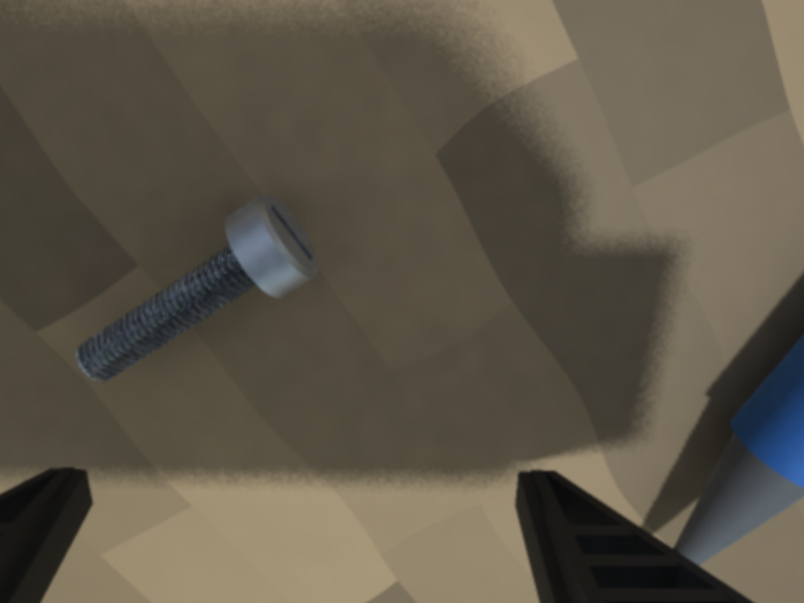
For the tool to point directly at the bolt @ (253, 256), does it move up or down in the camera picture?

up

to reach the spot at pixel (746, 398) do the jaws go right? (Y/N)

Y

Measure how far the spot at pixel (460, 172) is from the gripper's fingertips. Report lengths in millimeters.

47

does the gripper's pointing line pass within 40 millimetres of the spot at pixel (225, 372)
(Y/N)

Y

